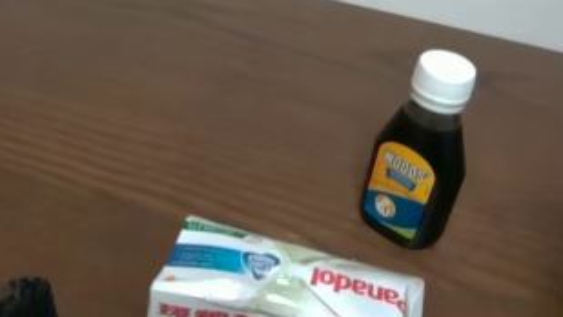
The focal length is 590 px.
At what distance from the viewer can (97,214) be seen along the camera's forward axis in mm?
342

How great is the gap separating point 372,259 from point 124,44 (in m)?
0.281

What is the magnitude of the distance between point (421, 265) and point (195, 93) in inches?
8.27

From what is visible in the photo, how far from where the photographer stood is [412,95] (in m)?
0.295

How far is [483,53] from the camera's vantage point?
0.556 meters

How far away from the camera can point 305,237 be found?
34.4cm

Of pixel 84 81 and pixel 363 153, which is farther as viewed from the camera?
pixel 84 81

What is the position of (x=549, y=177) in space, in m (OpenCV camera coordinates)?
(0.191, 0.014, 0.412)

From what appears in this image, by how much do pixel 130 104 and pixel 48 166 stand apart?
80mm

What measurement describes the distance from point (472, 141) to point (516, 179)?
4.6cm

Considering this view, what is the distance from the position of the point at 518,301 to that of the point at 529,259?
3.6 cm

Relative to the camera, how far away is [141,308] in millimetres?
297

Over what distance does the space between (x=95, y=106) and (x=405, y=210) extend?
227 mm

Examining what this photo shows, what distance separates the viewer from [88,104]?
0.421 m

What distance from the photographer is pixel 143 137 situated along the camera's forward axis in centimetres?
39.8

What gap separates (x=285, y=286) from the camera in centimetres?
27.1

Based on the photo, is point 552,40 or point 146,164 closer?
point 146,164

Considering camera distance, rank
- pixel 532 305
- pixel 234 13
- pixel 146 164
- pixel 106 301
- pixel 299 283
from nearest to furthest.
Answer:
1. pixel 299 283
2. pixel 106 301
3. pixel 532 305
4. pixel 146 164
5. pixel 234 13

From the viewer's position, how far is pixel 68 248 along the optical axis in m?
0.321

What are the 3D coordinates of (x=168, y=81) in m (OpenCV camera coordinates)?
(-0.085, -0.060, 0.456)

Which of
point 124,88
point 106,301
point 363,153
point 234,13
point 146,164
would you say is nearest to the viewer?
point 106,301

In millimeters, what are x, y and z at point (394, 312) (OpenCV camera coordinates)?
(51, 68, 270)

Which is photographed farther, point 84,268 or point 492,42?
point 492,42
